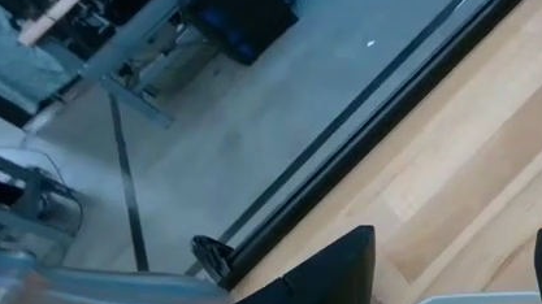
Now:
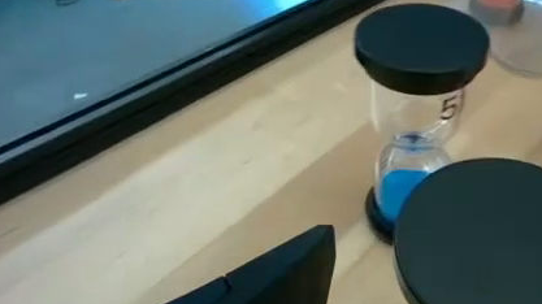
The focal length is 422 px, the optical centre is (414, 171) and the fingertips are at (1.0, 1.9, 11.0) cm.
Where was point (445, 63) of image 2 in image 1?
out of view
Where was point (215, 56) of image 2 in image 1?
[483, 13]
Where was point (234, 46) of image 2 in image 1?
[494, 2]
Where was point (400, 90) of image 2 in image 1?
out of view
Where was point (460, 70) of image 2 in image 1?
out of view
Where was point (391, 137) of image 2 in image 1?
out of view
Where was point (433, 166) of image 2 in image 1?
out of view
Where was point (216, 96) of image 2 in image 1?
[486, 41]
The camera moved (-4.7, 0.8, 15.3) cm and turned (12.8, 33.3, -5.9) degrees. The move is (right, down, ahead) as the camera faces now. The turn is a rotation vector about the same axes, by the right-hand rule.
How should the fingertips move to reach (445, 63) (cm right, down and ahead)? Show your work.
Match in image 1: out of view, so can't triangulate
Depth by eye: about 13.4 cm
Right of the camera = (x - centre x) * depth / focal length = (445 - 414) * 13.4 / 422 = 1.0 cm
Down from the camera = (y - centre y) * depth / focal length = (63 - 171) * 13.4 / 422 = -3.4 cm
From the fingertips = (right, down, depth) - fingertips = (1.0, -3.4, 13.4) - (1.0, 1.9, 11.0) = (0.0, -5.3, 2.4) cm
Is that point where the fingertips would close? no
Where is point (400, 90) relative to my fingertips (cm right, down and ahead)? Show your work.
Match in image 1: out of view, so can't triangulate
Depth by eye: about 13.5 cm
Right of the camera = (x - centre x) * depth / focal length = (400 - 414) * 13.5 / 422 = -0.4 cm
Down from the camera = (y - centre y) * depth / focal length = (90 - 171) * 13.5 / 422 = -2.6 cm
From the fingertips = (right, down, depth) - fingertips = (-0.4, -2.6, 13.5) - (1.0, 1.9, 11.0) = (-1.4, -4.5, 2.5) cm
Is that point where the fingertips would close? no
